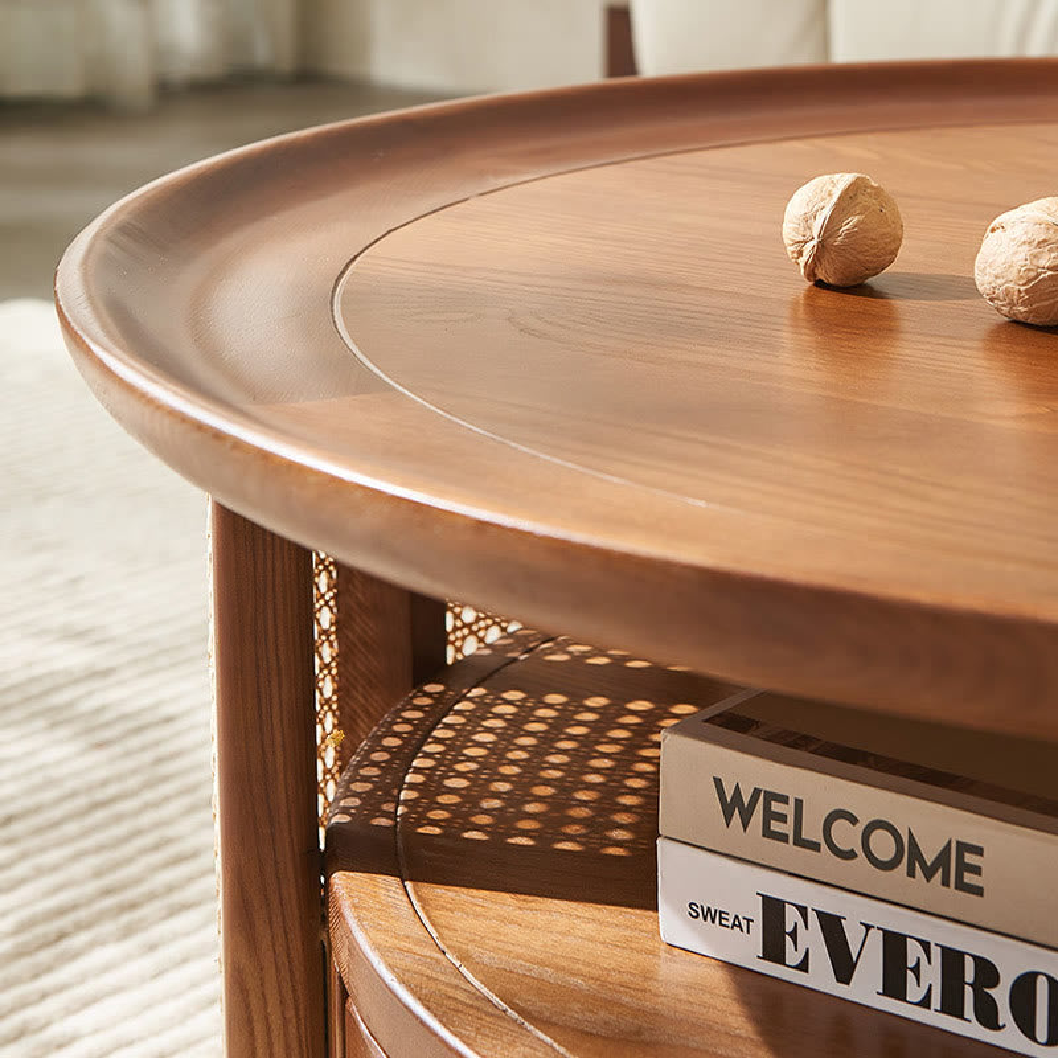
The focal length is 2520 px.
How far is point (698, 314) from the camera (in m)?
0.79
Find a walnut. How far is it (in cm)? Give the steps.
Location: (841, 229)
Endpoints: (783, 232), (902, 226)
Apparent size = √((902 − 783)² + (232 − 226)²) = 119 px
Actual size ≈ 3.8 cm
Depth = focal length × actual size ÷ apparent size = 2520 × 3.8 ÷ 119 = 80.5 cm
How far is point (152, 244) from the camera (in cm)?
84.5
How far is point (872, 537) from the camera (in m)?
0.60
